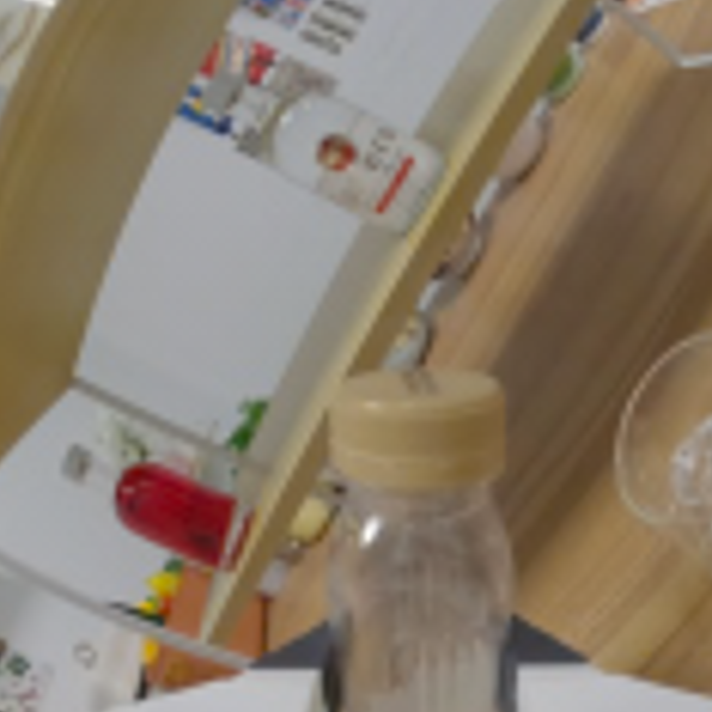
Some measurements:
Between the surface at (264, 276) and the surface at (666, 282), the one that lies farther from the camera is the surface at (264, 276).
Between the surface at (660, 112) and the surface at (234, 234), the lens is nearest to the surface at (660, 112).
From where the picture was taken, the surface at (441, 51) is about 70.0in away.
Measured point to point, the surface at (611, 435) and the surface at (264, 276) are 73.9in apart.
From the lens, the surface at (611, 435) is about 10.6in away.
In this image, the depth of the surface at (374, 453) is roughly 3.5in.
